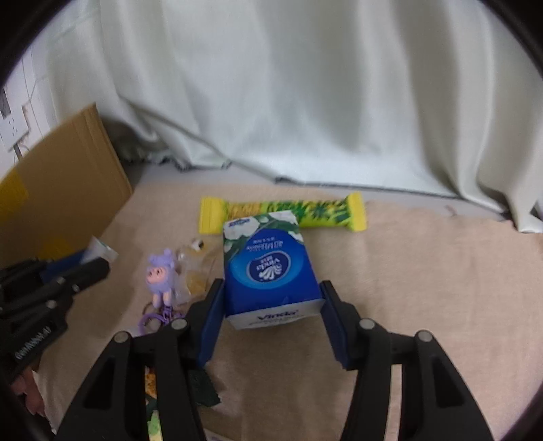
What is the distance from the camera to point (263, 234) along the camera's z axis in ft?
0.422

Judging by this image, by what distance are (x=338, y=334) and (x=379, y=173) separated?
8.65 inches

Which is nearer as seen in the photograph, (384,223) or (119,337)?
(119,337)

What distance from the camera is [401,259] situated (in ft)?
0.485

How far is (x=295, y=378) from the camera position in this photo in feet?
0.340

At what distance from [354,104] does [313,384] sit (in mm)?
266

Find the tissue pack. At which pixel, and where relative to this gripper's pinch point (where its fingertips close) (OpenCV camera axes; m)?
(268,268), offset (-0.003, -0.016, -0.018)

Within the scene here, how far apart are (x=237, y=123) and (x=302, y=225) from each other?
0.169 metres

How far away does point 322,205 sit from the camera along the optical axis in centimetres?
17.1

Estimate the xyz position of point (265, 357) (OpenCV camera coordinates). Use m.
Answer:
(-0.005, 0.081, 0.116)

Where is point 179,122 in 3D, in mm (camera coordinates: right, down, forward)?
(-123, -142, 229)

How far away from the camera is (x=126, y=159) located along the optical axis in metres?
0.358

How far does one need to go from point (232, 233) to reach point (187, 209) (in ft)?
0.383

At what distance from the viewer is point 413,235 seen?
16.1 cm

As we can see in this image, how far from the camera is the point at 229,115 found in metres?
0.236

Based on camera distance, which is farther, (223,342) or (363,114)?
(363,114)

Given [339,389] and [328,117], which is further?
[328,117]

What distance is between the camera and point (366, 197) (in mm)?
205
